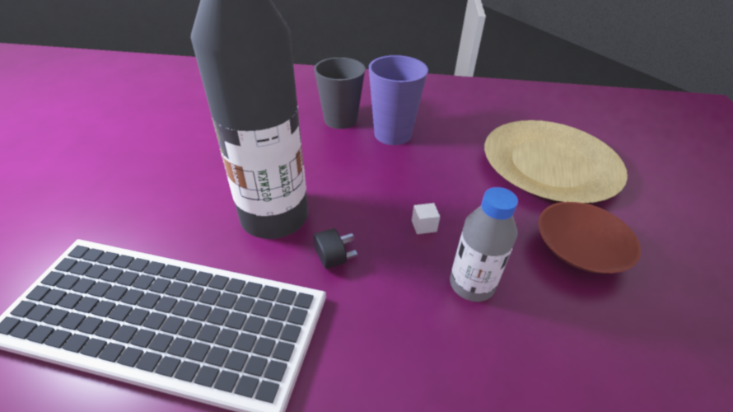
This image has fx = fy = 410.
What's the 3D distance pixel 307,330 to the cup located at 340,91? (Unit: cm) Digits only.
37.3
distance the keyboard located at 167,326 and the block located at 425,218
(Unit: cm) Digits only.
30.0
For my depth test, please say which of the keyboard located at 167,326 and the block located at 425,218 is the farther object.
block
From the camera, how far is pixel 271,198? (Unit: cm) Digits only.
46.2
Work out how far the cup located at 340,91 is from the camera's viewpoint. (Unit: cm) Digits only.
62.9
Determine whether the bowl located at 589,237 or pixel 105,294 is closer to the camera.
pixel 105,294
